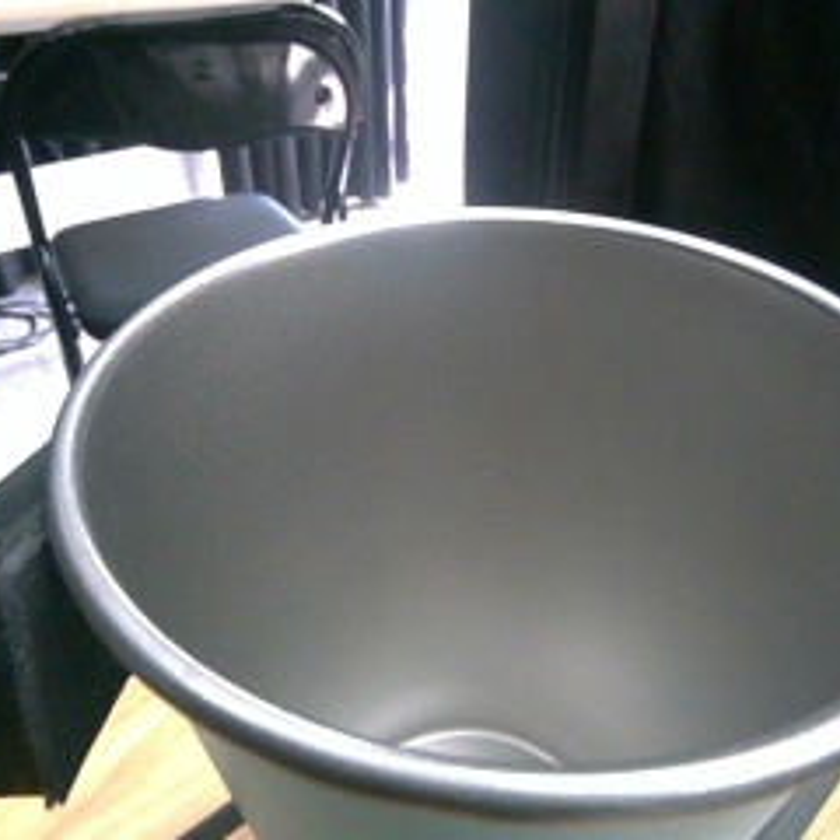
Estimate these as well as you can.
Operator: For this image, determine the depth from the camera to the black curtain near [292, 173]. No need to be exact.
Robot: approx. 212 centimetres
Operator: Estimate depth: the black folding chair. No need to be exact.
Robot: approx. 83 centimetres
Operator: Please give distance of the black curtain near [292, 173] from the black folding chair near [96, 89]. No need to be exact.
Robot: approx. 133 centimetres
